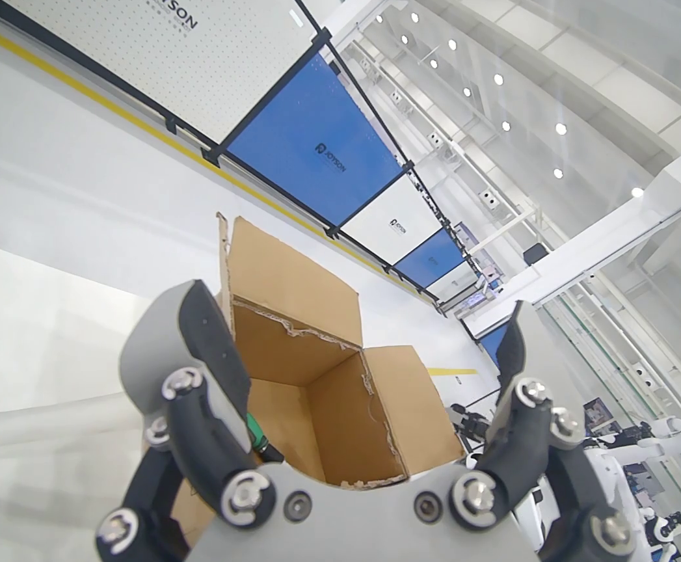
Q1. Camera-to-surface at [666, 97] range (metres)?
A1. 4.00

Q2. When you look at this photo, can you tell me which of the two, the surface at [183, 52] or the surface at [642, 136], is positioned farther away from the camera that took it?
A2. surface at [642, 136]

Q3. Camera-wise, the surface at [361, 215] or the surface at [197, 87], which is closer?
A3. surface at [197, 87]

